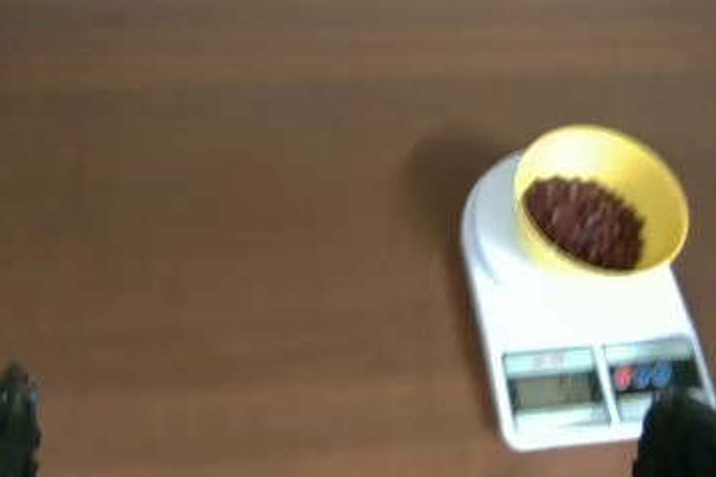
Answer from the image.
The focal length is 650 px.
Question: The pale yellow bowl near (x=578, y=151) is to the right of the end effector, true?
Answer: Yes

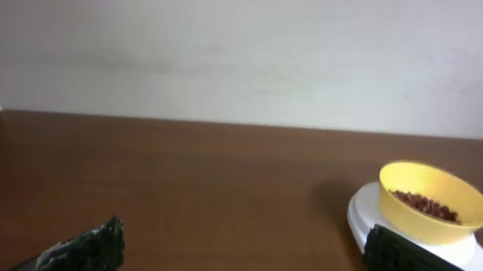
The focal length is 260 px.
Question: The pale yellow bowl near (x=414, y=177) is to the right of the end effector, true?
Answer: Yes

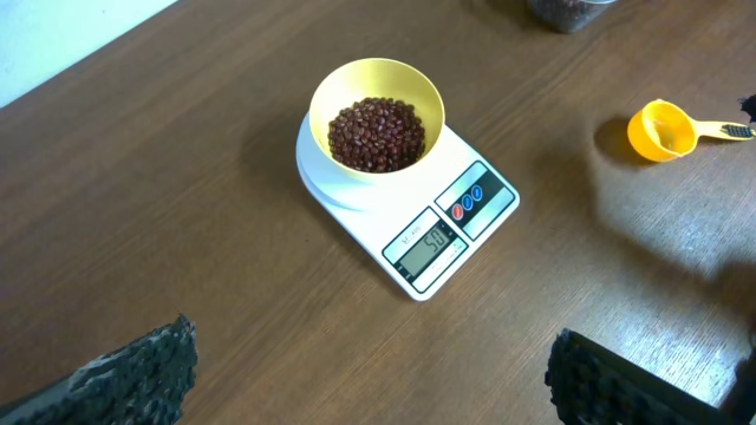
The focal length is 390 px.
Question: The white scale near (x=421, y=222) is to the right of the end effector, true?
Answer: Yes

